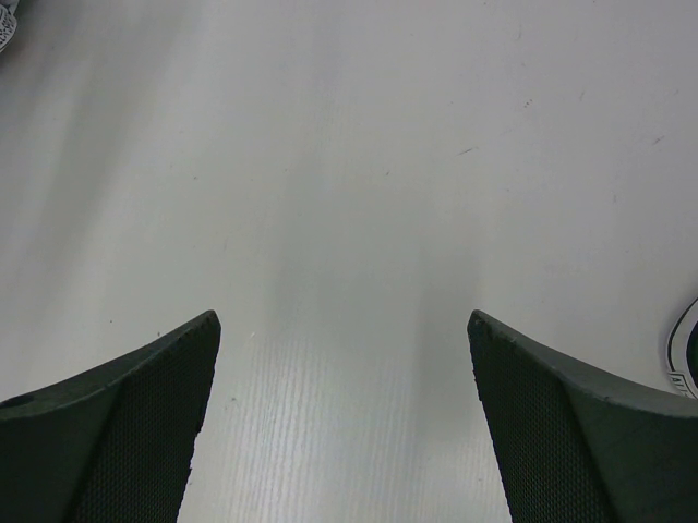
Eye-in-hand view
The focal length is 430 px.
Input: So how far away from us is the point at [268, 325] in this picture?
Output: 31.9 cm
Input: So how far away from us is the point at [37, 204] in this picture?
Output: 39.7 cm
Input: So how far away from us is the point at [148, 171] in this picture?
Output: 38.3 cm
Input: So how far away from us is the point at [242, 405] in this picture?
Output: 30.5 cm
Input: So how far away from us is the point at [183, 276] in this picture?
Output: 34.5 cm
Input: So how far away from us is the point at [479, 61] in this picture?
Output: 35.3 cm
